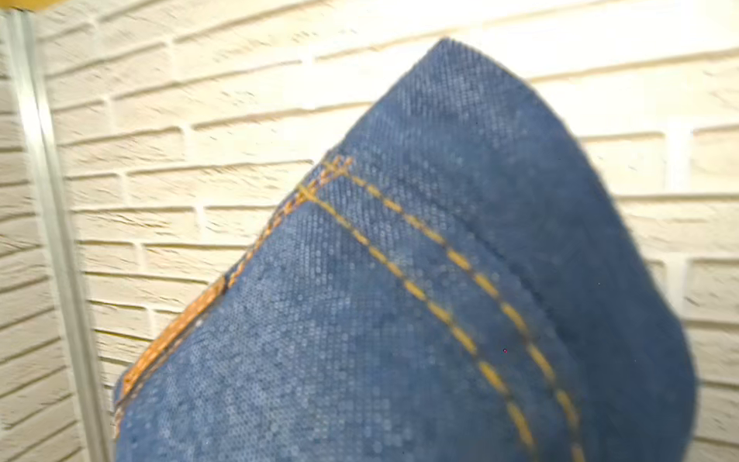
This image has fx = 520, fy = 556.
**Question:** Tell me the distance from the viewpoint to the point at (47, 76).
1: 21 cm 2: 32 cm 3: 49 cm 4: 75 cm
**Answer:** 4

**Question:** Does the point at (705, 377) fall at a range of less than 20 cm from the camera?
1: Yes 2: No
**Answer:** 2

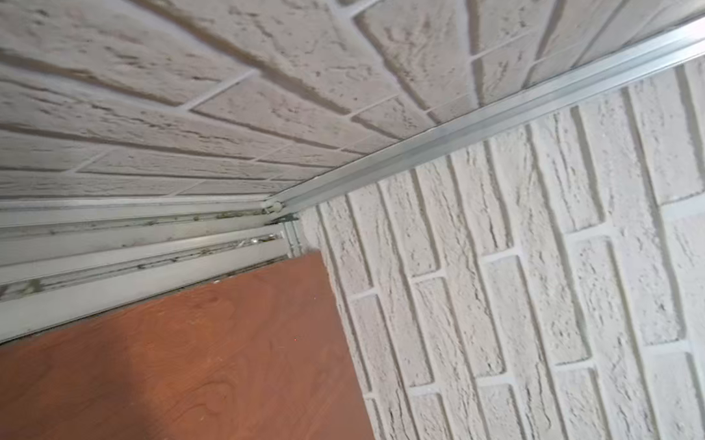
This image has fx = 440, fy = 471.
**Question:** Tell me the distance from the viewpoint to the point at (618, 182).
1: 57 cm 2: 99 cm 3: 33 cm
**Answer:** 1

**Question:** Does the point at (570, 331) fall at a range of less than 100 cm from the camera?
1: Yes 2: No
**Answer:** 1

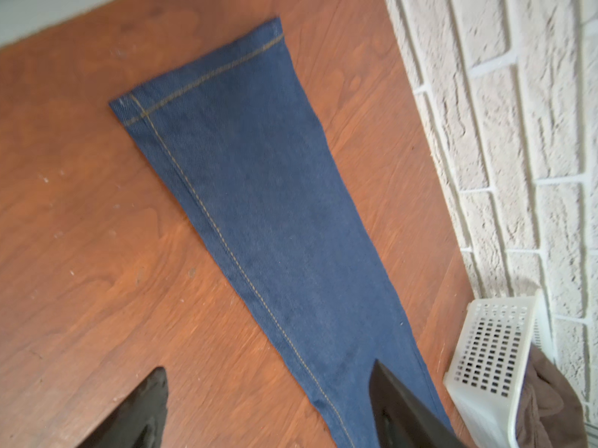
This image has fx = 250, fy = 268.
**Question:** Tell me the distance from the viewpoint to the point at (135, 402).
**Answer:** 7 cm

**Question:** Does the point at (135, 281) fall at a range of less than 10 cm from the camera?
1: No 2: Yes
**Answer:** 1

